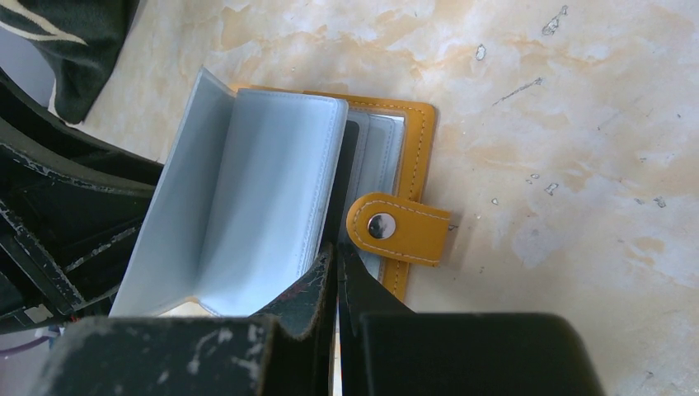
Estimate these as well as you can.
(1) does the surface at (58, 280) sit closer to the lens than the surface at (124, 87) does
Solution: Yes.
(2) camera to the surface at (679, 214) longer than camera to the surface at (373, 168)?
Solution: No.
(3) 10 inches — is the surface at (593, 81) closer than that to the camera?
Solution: Yes.
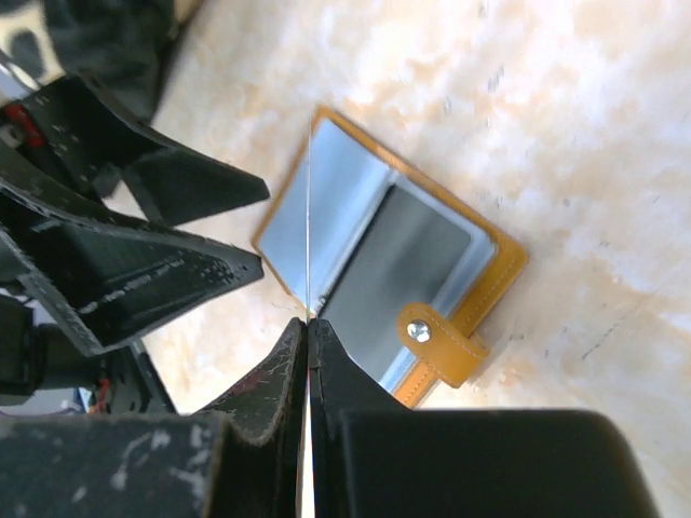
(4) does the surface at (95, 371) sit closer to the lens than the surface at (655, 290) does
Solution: No.
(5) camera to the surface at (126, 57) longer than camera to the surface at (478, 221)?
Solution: Yes.
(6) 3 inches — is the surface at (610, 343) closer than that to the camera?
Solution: No.
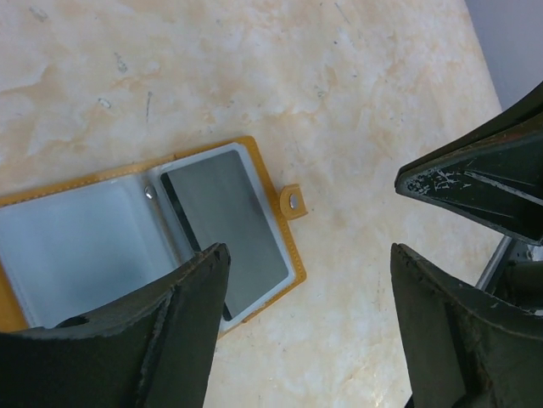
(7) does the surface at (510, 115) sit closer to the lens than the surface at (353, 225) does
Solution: Yes.
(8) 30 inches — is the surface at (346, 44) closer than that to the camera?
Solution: Yes.
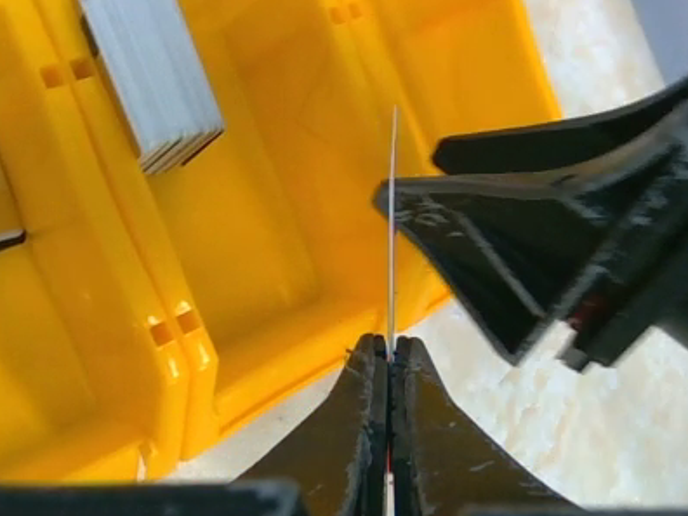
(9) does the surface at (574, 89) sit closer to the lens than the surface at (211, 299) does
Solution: No.
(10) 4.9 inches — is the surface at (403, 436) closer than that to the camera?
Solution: Yes.
